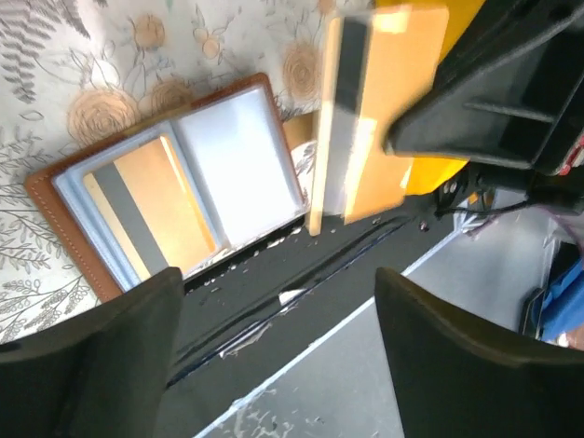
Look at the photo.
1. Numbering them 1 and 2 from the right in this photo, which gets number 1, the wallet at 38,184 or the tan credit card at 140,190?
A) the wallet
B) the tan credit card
B)
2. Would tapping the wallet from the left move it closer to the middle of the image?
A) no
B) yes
B)
